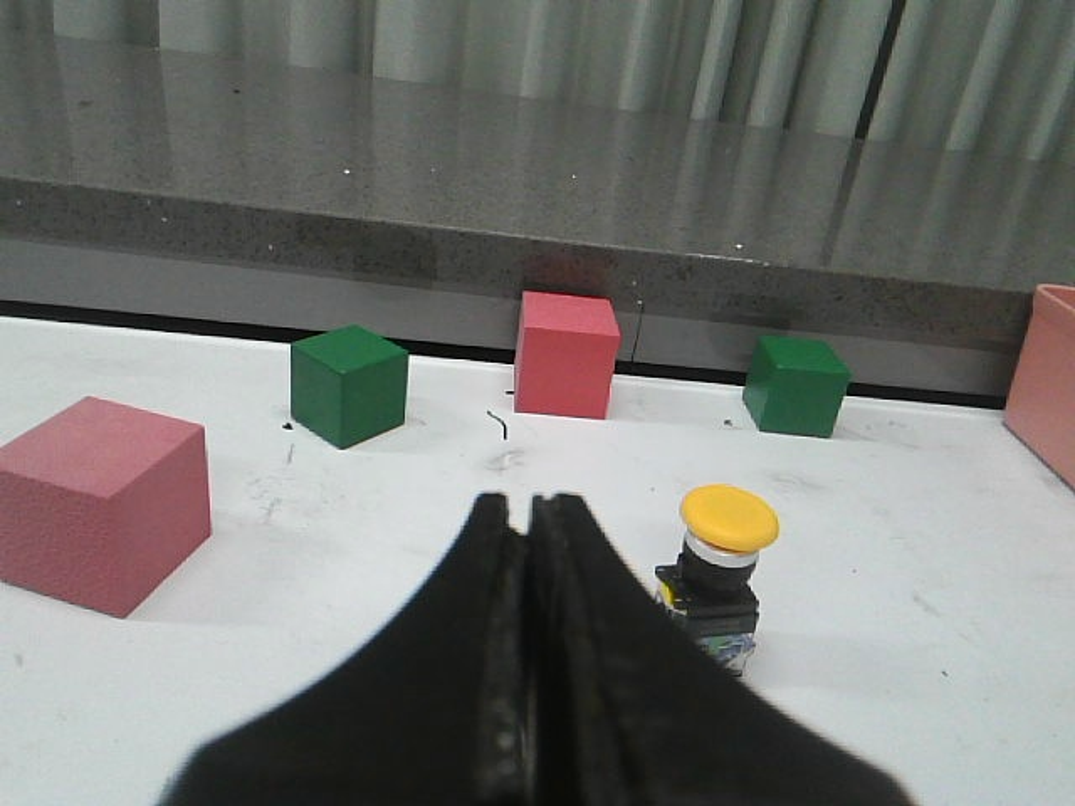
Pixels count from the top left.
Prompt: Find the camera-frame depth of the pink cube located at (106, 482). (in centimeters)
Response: 31.9 centimeters

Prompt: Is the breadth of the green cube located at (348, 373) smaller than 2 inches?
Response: no

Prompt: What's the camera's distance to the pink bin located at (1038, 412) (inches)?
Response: 21.8 inches

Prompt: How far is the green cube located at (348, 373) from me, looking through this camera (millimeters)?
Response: 448 millimeters

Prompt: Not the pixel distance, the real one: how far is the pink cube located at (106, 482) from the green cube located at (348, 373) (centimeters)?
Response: 14.9 centimeters

